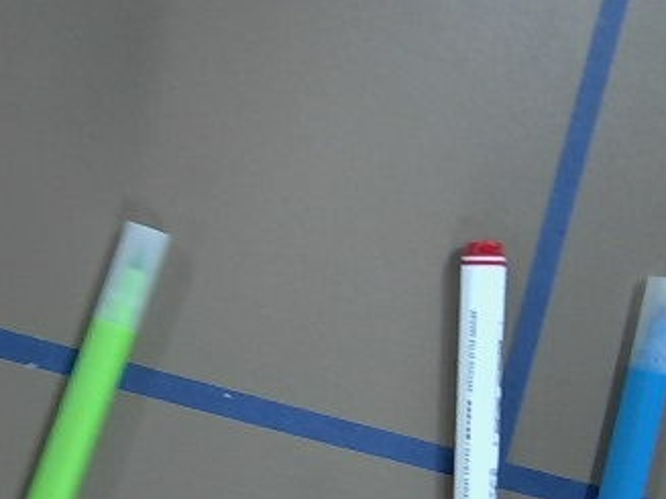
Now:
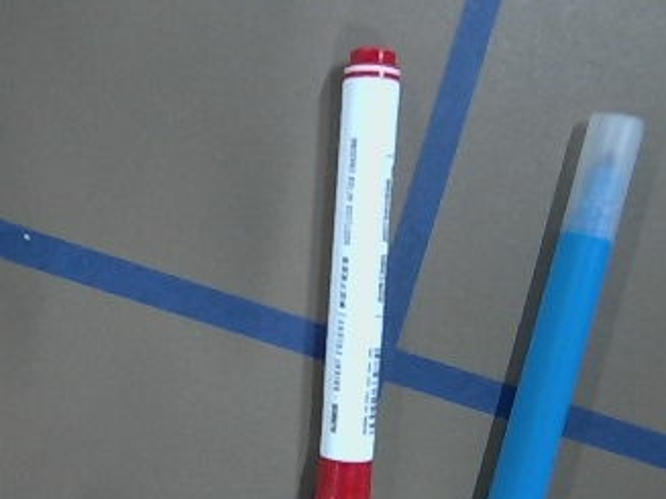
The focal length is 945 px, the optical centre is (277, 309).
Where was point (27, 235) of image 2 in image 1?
[233, 395]
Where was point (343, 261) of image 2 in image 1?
[467, 403]
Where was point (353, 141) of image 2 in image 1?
[472, 313]
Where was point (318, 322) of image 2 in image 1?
[448, 447]
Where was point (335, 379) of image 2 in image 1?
[464, 493]
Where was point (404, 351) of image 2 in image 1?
[512, 464]
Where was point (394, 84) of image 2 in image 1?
[501, 269]
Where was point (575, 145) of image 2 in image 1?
[637, 297]
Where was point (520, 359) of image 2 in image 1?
[601, 465]
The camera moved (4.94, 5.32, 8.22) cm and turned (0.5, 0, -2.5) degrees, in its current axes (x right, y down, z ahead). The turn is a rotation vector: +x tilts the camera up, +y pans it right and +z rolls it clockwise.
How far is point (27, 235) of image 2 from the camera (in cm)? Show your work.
Same point in image 1: (233, 395)
Lens distortion: small
Without the rotation = (233, 395) rotated by (-0.5, 0, 2.5) degrees = (229, 401)
Disparity in x = 229 - 27 = 202 px
Pixels from centre = 229 - 277 = -48 px
Depth = (focal length × move right - pixels from centre × move ahead) / disparity = (945 × 4.94 - (-48) × 8.22) / 202 = (4668.3 - (-394.56)) / 202 = 5062.86 / 202 = 25.1 cm
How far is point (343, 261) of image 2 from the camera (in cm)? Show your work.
Same point in image 1: (467, 403)
Lens distortion: small
Without the rotation = (467, 403) rotated by (-0.5, 0, 2.5) degrees = (463, 420)
Disparity in y = 420 - 261 = 159 px
Pixels from centre = 420 - 309 = 111 px
Depth = (focal length × move down - pixels from centre × move ahead) / disparity = (945 × 5.32 - 111 × 8.22) / 159 = (5027.4 - 912.42) / 159 = 4114.98 / 159 = 25.9 cm
